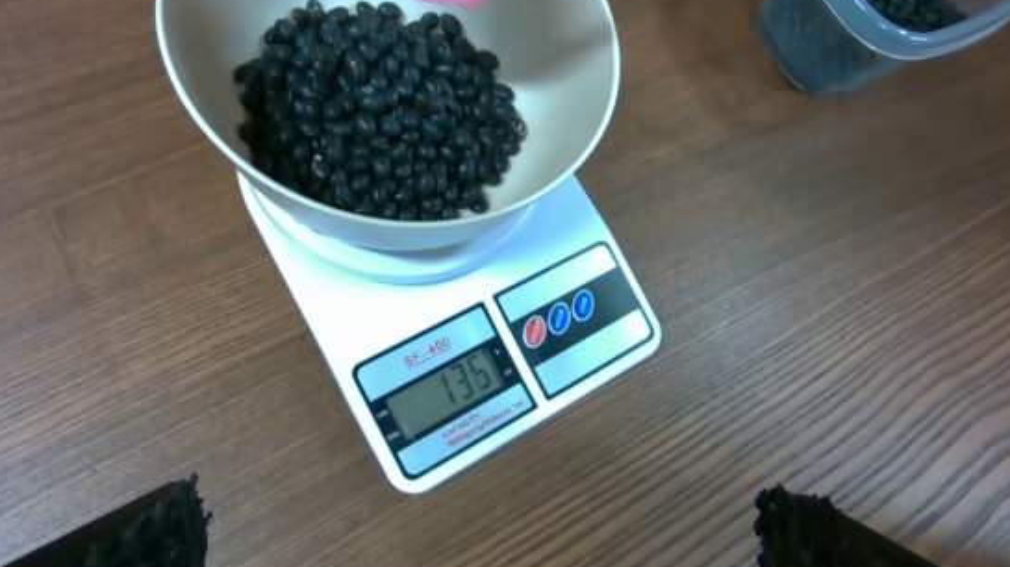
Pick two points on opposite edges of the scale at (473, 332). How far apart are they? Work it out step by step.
True size ~ 15.0 cm
Edges: (316, 342), (588, 197)
Size in pixels = sqrt((588 - 316)**2 + (342 - 197)**2) = 308 px
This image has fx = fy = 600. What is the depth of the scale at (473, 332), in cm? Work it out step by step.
Distance = focal length * true size / size in pixels = 600 * 15.0 / 308 = 29.2 cm
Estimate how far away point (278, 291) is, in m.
0.28
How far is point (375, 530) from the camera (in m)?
0.26
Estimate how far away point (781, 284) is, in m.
0.34
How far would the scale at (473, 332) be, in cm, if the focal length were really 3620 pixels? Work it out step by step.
Distance = focal length * true size / size in pixels = 3620 * 15.0 / 308 = 176.3 cm
